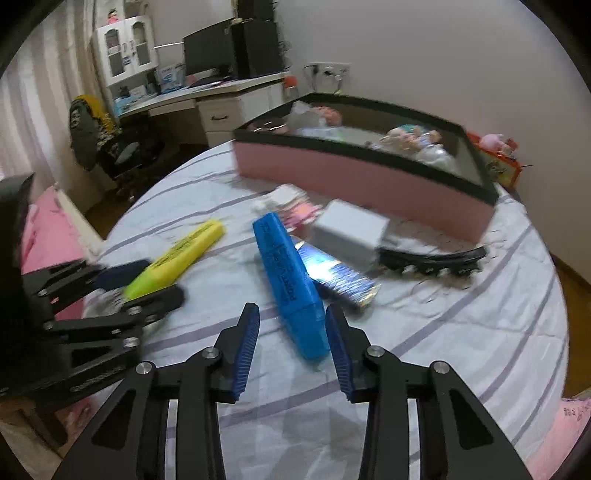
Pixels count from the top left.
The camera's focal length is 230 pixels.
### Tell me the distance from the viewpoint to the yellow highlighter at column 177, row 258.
163 millimeters

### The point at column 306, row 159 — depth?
199 millimeters

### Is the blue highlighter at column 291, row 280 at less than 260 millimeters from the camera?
yes

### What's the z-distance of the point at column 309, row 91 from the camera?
1145 millimeters

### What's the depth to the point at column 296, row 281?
125 millimeters

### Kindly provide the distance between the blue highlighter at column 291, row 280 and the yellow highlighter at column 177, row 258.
97 millimeters

